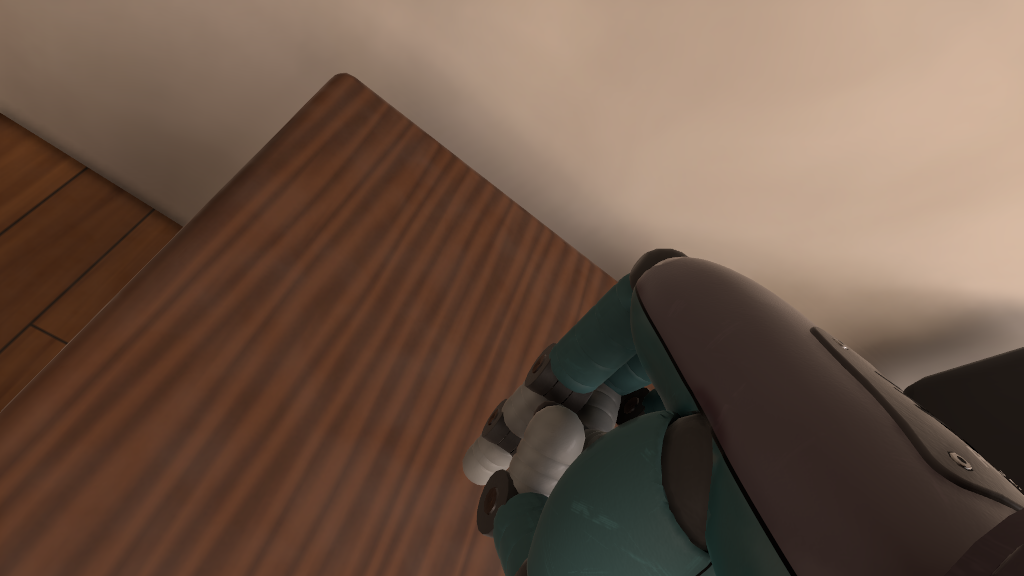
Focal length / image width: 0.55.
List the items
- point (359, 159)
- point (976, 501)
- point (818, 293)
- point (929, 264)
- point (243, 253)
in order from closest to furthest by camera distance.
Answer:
point (976, 501) < point (243, 253) < point (359, 159) < point (929, 264) < point (818, 293)

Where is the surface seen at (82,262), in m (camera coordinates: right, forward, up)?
(-0.753, 1.009, 0.045)

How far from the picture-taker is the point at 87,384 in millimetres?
280

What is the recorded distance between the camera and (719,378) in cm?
9.6

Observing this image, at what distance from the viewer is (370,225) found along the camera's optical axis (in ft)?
1.391

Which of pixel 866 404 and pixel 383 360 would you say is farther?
pixel 383 360

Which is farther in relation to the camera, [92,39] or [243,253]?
[92,39]

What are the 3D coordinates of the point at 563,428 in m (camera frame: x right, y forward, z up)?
(0.013, 0.147, -0.036)

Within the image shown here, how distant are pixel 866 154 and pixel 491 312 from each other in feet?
1.715

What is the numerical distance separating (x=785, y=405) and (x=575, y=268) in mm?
461

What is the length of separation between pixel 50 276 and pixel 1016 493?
48.51 inches

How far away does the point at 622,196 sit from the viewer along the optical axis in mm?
816

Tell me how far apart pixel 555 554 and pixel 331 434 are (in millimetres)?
264

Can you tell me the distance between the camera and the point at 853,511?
0.229ft

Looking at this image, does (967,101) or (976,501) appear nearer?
(976,501)

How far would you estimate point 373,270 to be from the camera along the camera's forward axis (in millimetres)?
408

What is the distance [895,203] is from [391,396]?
0.677 m

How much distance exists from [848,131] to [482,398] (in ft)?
1.806

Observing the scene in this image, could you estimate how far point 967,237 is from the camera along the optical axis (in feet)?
2.378

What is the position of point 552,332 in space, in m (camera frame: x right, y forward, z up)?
(0.034, 0.487, -0.038)

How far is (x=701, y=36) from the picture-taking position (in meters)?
0.636

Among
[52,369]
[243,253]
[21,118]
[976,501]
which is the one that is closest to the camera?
[976,501]

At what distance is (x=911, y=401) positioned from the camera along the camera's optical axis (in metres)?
0.093
